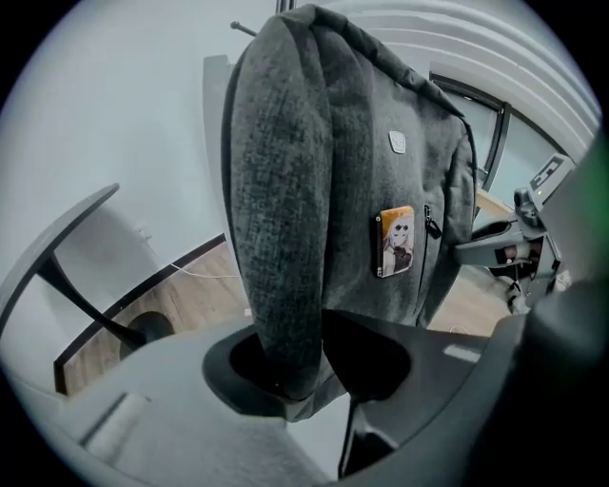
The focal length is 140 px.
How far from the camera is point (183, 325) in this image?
0.582 meters

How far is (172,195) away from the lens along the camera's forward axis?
2.203 ft

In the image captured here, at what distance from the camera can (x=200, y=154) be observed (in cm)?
70.2

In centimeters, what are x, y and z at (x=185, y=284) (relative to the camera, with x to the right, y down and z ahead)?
(-78.6, 29.0, 77.1)

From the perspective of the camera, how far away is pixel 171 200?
67.8 centimetres

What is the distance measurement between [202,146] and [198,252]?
74.5 cm

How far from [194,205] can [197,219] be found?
0.333 feet

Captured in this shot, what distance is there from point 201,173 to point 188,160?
119 mm

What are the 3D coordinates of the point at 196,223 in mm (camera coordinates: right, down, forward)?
(-764, -129, 881)

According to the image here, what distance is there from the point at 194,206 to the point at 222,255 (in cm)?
40.6

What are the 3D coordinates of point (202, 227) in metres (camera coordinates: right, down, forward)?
(-0.751, -0.099, 0.932)

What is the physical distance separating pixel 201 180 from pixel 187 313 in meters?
0.830

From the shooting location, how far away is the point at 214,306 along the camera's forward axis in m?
0.710

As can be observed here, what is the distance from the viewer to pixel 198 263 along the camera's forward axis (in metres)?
0.915

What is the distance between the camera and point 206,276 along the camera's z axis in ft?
2.801

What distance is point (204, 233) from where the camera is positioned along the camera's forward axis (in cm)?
96.2

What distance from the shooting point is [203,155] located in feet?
2.366
